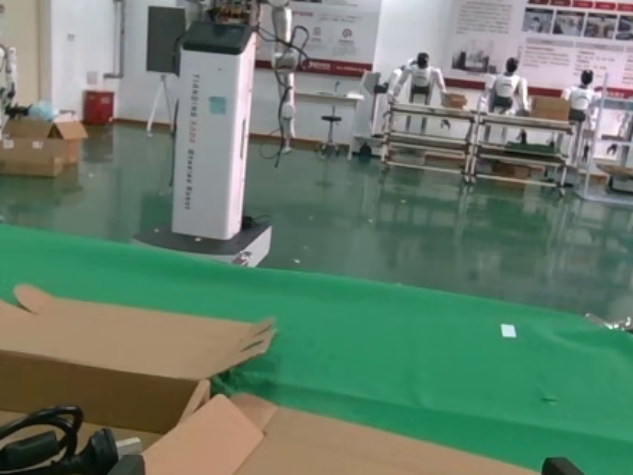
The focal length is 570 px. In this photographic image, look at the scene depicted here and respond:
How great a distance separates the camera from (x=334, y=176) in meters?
5.513

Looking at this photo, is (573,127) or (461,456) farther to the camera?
(573,127)

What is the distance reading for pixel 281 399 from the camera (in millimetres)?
509

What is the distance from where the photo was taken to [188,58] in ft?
7.975

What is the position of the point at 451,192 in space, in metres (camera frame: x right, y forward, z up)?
(1.254, 5.309, 0.417)

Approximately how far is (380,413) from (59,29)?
690.9 centimetres

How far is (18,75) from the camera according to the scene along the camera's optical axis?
5927mm

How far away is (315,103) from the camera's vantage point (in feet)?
21.709

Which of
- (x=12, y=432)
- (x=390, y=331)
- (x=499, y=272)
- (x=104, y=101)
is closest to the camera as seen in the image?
(x=12, y=432)

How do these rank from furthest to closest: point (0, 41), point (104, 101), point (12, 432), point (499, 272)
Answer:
point (104, 101)
point (0, 41)
point (499, 272)
point (12, 432)

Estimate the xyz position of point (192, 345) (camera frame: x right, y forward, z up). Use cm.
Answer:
(-12.4, 56.3, -10.8)

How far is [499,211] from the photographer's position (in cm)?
481.3

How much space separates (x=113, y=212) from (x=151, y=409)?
3.689 meters

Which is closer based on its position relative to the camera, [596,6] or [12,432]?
[12,432]

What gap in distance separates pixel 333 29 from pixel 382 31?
0.554m

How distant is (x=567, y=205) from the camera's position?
17.185ft

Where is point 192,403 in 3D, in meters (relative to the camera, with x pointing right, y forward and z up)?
(-0.089, 0.406, -0.120)

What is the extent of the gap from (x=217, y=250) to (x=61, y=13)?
16.779ft

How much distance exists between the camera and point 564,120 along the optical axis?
18.309 feet

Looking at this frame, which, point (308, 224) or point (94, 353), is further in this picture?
point (308, 224)

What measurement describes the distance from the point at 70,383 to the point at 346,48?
6.454 m

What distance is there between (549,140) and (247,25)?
4196mm

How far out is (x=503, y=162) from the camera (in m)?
5.903
